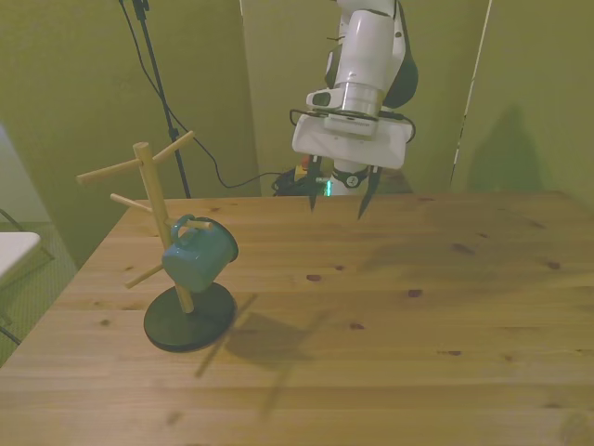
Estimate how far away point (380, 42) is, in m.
0.598
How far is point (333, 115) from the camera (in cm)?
63.6
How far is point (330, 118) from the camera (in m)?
0.640
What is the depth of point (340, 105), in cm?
62.0
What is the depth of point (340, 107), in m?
0.621
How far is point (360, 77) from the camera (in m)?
0.607
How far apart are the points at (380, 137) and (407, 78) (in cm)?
15.3
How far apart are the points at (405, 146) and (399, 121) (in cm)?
4.8
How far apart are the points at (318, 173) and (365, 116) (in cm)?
12.5
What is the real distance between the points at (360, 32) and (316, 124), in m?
0.160
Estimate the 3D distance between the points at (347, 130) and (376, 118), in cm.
5.2
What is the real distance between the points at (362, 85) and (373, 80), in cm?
2.1
